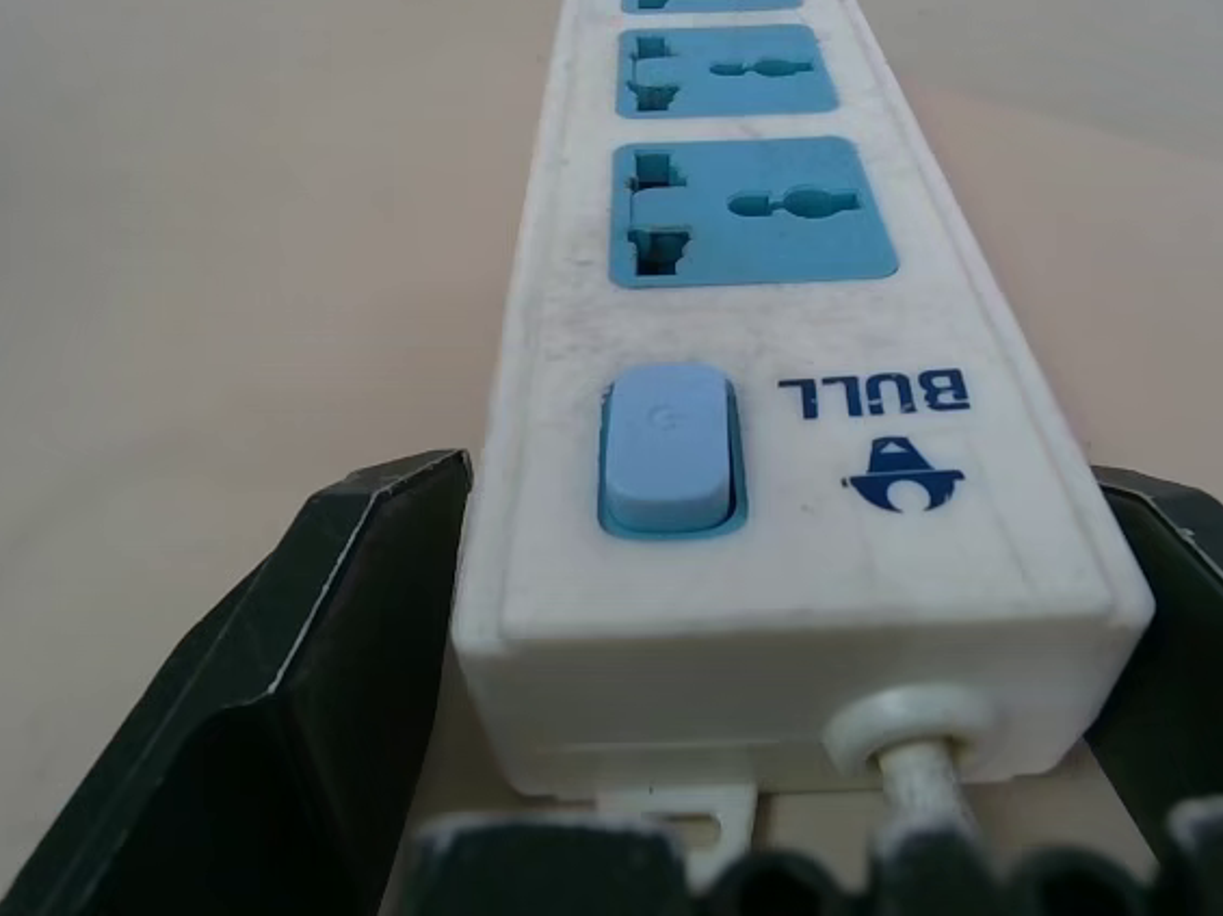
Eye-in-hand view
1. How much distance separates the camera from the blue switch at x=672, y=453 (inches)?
~2.8 inches.
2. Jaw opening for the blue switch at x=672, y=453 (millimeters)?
~11 millimeters.
